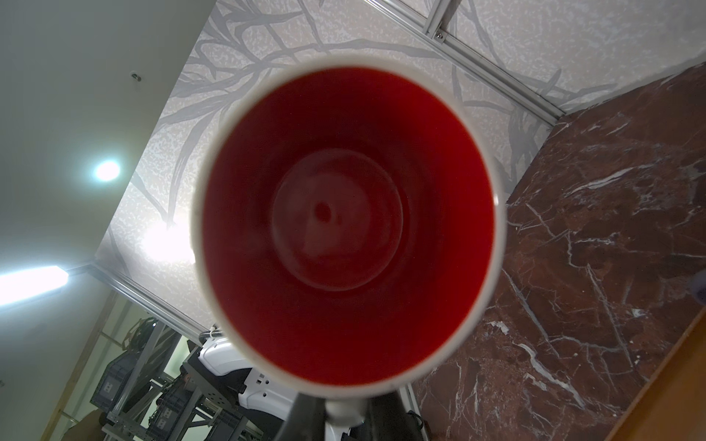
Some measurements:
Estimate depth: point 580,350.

311 millimetres.

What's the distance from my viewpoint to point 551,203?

491 millimetres.

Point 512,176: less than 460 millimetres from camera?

No.

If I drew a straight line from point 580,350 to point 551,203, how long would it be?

283 millimetres.

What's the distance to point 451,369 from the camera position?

497 millimetres.

